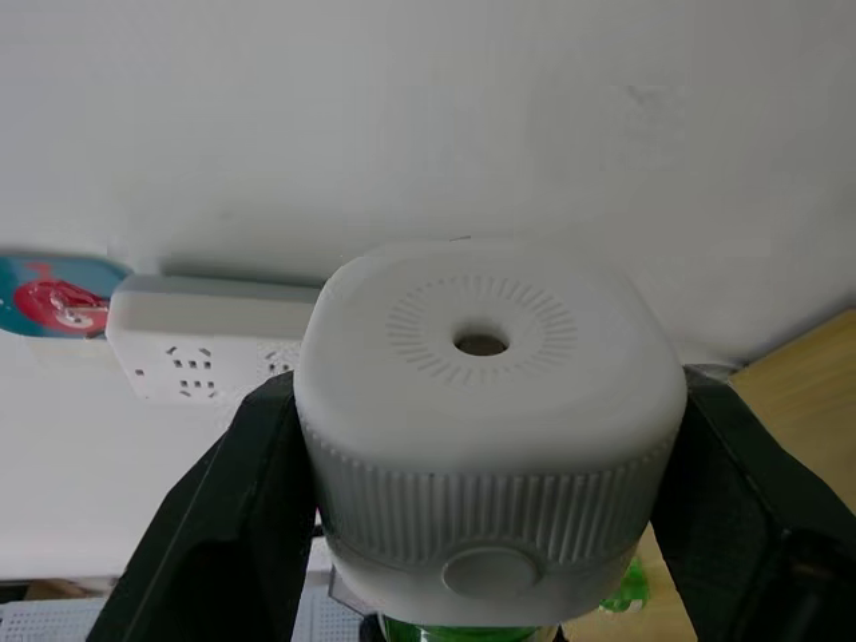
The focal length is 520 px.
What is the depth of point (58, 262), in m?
0.231
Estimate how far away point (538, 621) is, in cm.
7.9
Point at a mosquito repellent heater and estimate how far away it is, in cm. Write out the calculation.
Pixel: (491, 391)
Edges: (305, 433), (674, 433)
Apparent size = 674 - 305 = 369 px
True size ~ 4.8 cm
Distance = focal length * true size / apparent size = 520 * 4.8 / 369 = 6.8 cm
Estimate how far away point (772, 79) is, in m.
0.163
